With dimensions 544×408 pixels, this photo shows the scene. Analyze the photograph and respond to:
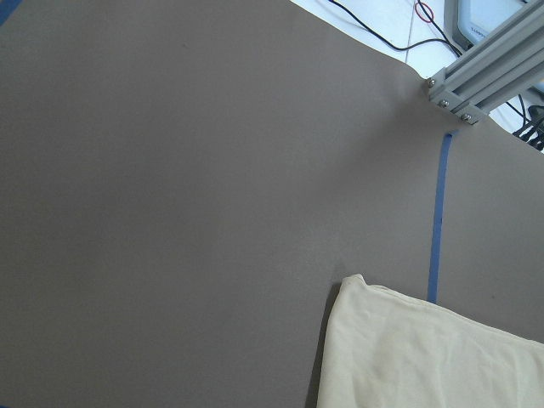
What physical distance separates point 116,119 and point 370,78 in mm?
256

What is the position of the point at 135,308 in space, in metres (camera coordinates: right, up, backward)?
(-0.087, -0.065, -0.251)

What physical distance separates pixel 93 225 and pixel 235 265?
99 millimetres

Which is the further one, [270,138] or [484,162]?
[484,162]

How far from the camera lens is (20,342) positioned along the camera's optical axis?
222 mm

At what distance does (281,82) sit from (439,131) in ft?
0.61

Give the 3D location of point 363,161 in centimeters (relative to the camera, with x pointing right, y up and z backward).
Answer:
(8.5, 4.1, -36.8)

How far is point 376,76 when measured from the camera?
41.4 cm

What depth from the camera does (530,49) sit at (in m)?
0.35

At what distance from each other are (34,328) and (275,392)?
0.16 meters

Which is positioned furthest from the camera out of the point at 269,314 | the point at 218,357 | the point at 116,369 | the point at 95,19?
the point at 95,19

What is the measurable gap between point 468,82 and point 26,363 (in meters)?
0.44

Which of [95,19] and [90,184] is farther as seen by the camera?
[95,19]

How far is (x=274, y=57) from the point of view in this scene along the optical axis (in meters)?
0.37

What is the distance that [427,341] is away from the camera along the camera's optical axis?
329mm

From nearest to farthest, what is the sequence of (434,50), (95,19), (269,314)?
(269,314) → (95,19) → (434,50)

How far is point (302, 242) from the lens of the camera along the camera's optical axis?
1.034 ft

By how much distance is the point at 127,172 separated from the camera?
278 millimetres

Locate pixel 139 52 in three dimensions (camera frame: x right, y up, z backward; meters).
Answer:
(-0.105, 0.122, -0.313)

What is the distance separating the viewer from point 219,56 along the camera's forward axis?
34.3 centimetres

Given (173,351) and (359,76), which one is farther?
(359,76)

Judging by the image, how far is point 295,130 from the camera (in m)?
0.35

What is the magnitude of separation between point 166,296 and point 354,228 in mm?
166
